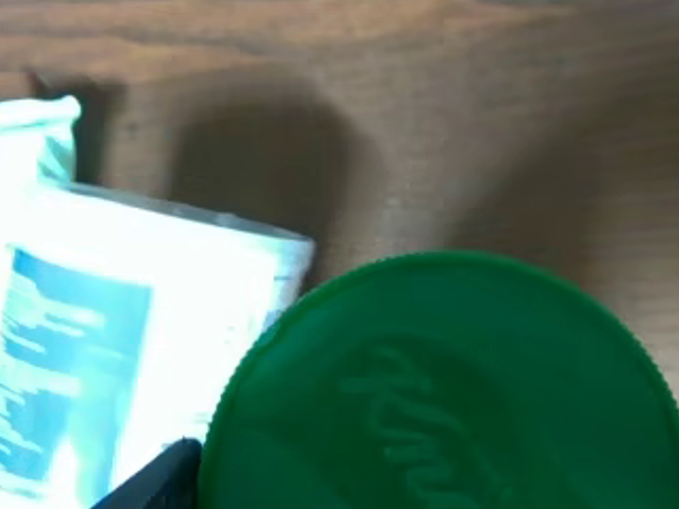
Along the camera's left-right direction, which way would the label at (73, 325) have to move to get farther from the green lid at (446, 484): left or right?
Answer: left
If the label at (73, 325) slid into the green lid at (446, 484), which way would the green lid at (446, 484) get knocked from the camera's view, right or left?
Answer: right
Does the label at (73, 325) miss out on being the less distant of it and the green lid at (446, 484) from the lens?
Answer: yes
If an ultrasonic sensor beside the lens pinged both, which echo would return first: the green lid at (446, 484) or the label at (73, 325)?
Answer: the green lid
